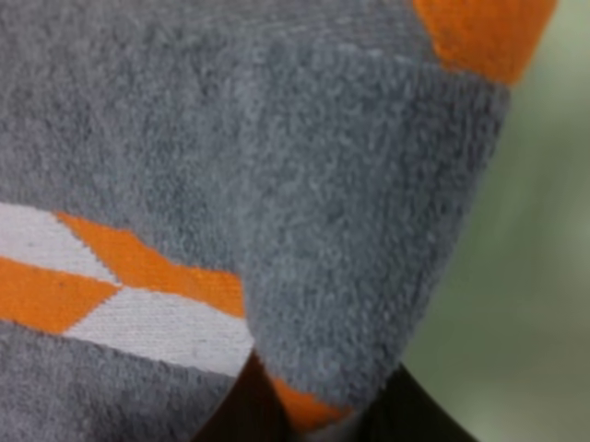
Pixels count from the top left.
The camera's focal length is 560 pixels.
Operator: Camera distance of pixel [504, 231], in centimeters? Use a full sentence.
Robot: In camera coordinates, pixel [504, 231] has a depth of 17.9 cm.
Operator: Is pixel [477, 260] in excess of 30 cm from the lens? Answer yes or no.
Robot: No.
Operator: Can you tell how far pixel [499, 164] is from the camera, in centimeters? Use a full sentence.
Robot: The range from the camera to pixel [499, 164] is 17.1 cm.
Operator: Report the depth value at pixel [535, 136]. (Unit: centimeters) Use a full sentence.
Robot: Pixel [535, 136] is at a depth of 16.9 cm.
